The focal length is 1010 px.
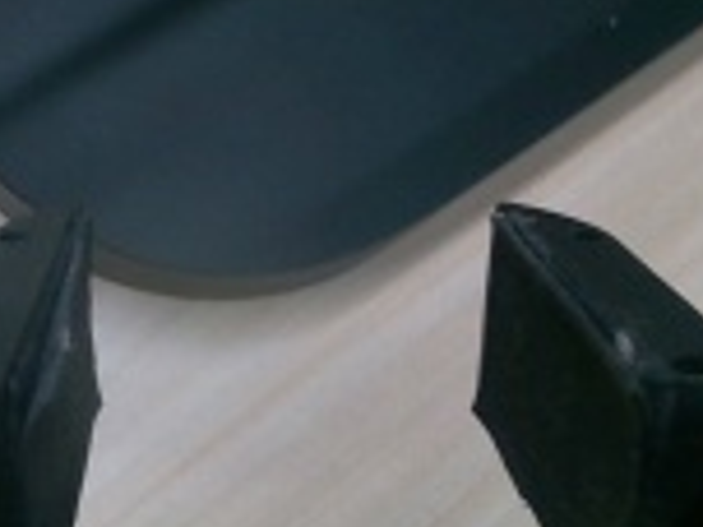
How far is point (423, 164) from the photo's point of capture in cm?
26.7

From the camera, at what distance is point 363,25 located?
0.896ft

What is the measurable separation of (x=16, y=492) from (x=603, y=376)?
0.149 feet

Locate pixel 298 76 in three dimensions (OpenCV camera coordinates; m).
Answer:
(-0.015, -0.050, 0.264)

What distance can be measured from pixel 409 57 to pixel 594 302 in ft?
0.64

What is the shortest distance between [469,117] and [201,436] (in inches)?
4.35

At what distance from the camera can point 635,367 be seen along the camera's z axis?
0.08 meters

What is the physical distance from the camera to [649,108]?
11.43 inches

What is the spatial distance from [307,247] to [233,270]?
0.03 metres

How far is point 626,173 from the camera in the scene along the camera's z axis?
283 mm

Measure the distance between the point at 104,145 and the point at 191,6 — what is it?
0.05m

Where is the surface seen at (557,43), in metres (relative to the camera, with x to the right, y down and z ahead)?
(0.055, -0.061, 0.287)

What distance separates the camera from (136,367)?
234mm

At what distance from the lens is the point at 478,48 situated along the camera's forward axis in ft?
0.92

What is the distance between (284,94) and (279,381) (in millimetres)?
75

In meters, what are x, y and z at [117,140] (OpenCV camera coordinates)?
(-0.059, -0.031, 0.247)

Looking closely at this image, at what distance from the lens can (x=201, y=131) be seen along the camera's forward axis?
25.3 cm

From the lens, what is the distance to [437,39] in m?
0.28
